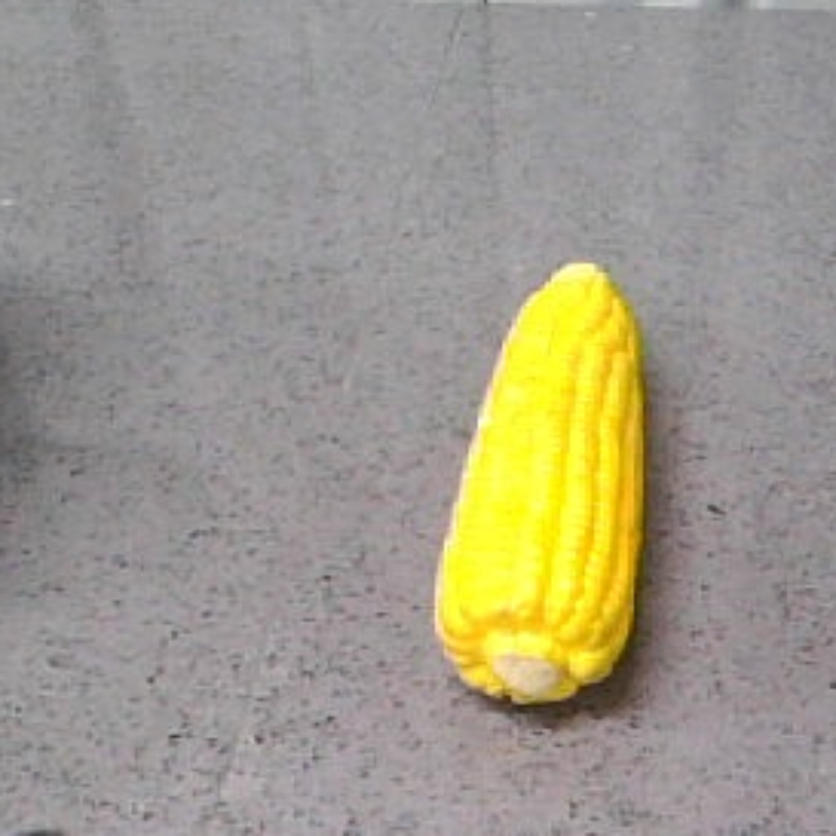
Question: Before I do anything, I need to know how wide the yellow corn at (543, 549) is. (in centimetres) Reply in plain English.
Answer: The estimated width of the yellow corn at (543, 549) is 4.8 centimetres.

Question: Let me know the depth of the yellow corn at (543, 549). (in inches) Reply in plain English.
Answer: Along the camera's viewing axis, the yellow corn at (543, 549) is 14.8 inches out.

